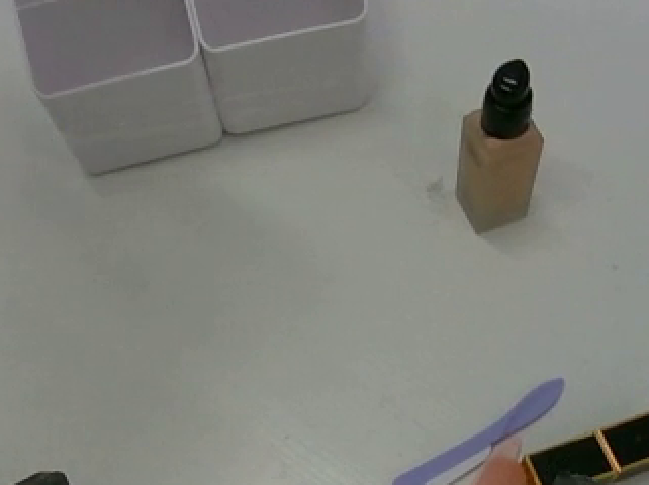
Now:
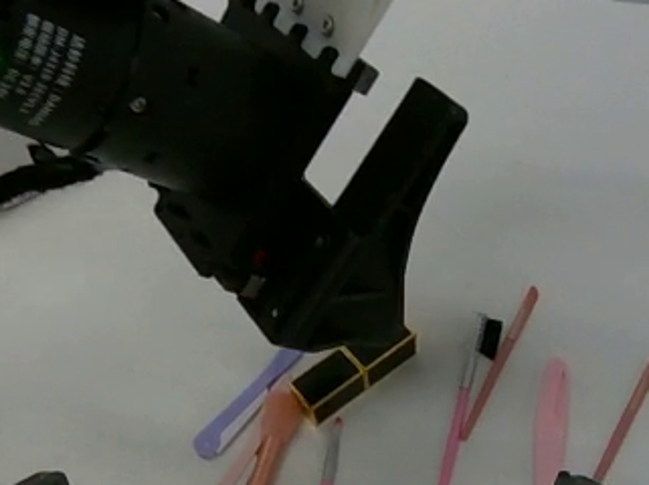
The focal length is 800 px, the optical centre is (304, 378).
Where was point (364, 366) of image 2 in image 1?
[618, 464]
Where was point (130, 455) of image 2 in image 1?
[316, 472]
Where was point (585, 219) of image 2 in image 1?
out of view
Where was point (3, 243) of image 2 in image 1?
[225, 175]
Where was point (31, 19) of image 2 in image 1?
moved
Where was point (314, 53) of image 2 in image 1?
moved
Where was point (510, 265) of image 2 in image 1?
out of view
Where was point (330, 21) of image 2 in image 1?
moved
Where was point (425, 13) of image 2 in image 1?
out of view
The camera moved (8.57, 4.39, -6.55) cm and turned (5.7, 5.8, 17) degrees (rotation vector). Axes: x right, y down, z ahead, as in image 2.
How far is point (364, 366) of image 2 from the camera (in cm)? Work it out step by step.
Match in image 1: (618, 464)
Lens distortion: small
Corrected for the turn = (618, 464) rotated by (-5.7, -5.8, -17) degrees = (554, 458)
Disparity in x = 554 - 364 = 190 px
Pixels from centre = 554 - 304 = 250 px
Depth = (focal length × move right - pixels from centre × move ahead) / disparity = (800 × 8.57 - 250 × (-6.55)) / 190 = (6856 - (-1637.5)) / 190 = 8493.5 / 190 = 44.7 cm
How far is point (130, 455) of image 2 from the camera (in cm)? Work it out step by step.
Match in image 1: (316, 472)
Lens distortion: small
Corrected for the turn = (316, 472) rotated by (-5.7, -5.8, -17) degrees = (275, 557)
Disparity in x = 275 - 130 = 145 px
Pixels from centre = 275 - 304 = -29 px
Depth = (focal length × move right - pixels from centre × move ahead) / disparity = (800 × 8.57 - (-29) × (-6.55)) / 145 = (6856 - 189.95) / 145 = 6666.05 / 145 = 46.0 cm
